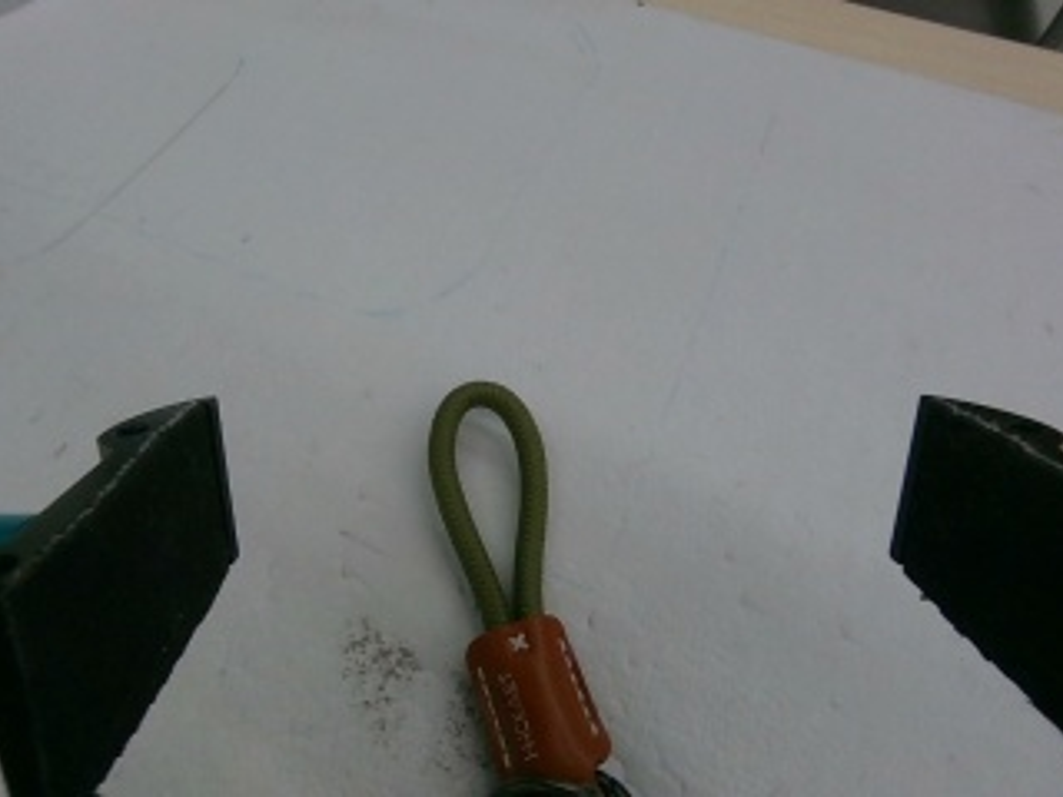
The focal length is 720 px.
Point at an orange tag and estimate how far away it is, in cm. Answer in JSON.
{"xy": [549, 742], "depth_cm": 14.9}
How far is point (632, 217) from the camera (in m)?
0.25
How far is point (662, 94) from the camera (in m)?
0.28
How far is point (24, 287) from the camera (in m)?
0.23
